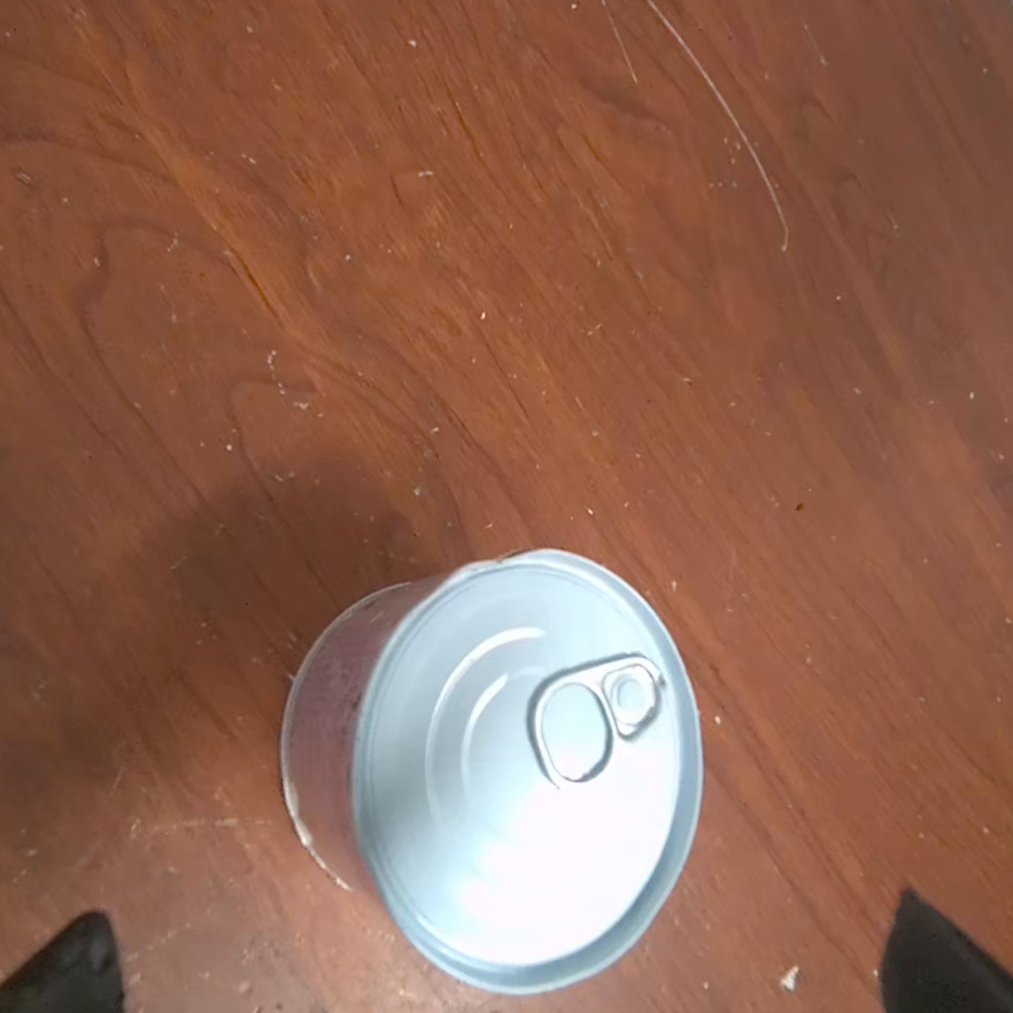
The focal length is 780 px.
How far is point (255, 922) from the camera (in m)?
0.176
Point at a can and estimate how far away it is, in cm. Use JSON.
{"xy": [528, 774], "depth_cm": 14.7}
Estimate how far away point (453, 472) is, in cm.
21.8
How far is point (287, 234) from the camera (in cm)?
20.8
